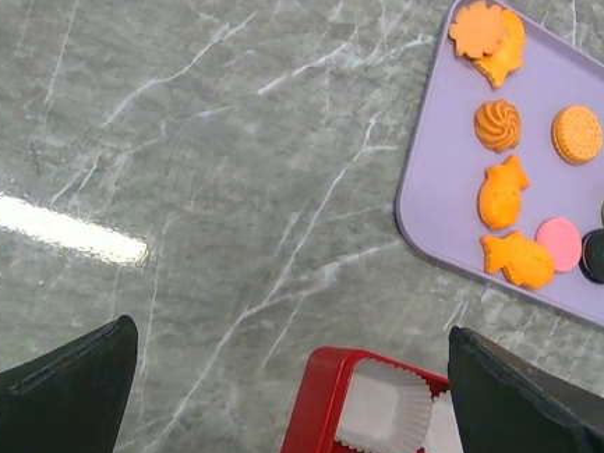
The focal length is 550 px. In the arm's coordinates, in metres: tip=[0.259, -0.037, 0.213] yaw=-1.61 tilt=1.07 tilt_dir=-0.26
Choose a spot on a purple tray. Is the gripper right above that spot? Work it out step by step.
Purple tray: pixel (440, 222)
Where the gripper would land: (178, 341)
Error right in the picture ≈ 0.187 m
Error up in the picture ≈ 0.092 m
Picture right, in the arm's axes = (cos(yaw), sin(yaw)) = (cos(-1.61), sin(-1.61)) = (-0.039, -0.999)
Picture up, in the arm's axes = (-sin(yaw), cos(yaw)) = (0.999, -0.039)
Move = error right × picture right + error up × picture up = 0.187 × (-0.039, -0.999) + 0.092 × (0.999, -0.039) = (0.085, -0.190) m
Target = tip + move = (0.259, -0.037) + (0.085, -0.190) = (0.344, -0.227) m
Length of the move = √(0.085² + (-0.190)²) = 0.208 m
Lined up (within 0.02 m)? 0.208 ≥ 0.02, so no
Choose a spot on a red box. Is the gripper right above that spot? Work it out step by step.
Red box: pixel (308, 445)
Where the gripper would land: (178, 341)
Error right in the picture ≈ 0.071 m
Error up in the picture ≈ -0.058 m
Picture right, in the arm's axes = (cos(yaw), sin(yaw)) = (cos(-1.61), sin(-1.61)) = (-0.039, -0.999)
Picture up, in the arm's axes = (-sin(yaw), cos(yaw)) = (0.999, -0.039)
Move = error right × picture right + error up × picture up = 0.071 × (-0.039, -0.999) + (-0.058) × (0.999, -0.039) = (-0.061, -0.069) m
Target = tip + move = (0.259, -0.037) + (-0.061, -0.069) = (0.198, -0.106) m
Length of the move = √((-0.061)² + (-0.069)²) = 0.092 m
Lined up (within 0.02 m)? 0.092 ≥ 0.02, so no
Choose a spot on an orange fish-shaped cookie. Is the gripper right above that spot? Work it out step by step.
Orange fish-shaped cookie: pixel (526, 264)
Where the gripper would land: (178, 341)
Error right in the picture ≈ 0.253 m
Error up in the picture ≈ 0.064 m
Picture right, in the arm's axes = (cos(yaw), sin(yaw)) = (cos(-1.61), sin(-1.61)) = (-0.039, -0.999)
Picture up, in the arm's axes = (-sin(yaw), cos(yaw)) = (0.999, -0.039)
Move = error right × picture right + error up × picture up = 0.253 × (-0.039, -0.999) + 0.064 × (0.999, -0.039) = (0.054, -0.255) m
Target = tip + move = (0.259, -0.037) + (0.054, -0.255) = (0.313, -0.292) m
Length of the move = √(0.054² + (-0.255)²) = 0.261 m
Lined up (within 0.02 m)? 0.261 ≥ 0.02, so no
